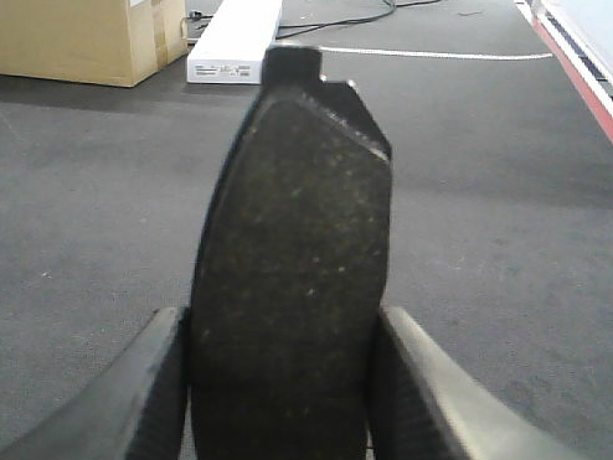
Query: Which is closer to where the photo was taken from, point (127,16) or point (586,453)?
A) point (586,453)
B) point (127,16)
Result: A
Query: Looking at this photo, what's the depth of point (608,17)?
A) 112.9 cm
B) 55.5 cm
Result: A
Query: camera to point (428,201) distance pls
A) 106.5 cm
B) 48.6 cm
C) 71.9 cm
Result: C
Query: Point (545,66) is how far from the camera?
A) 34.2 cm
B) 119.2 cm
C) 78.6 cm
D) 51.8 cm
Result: B
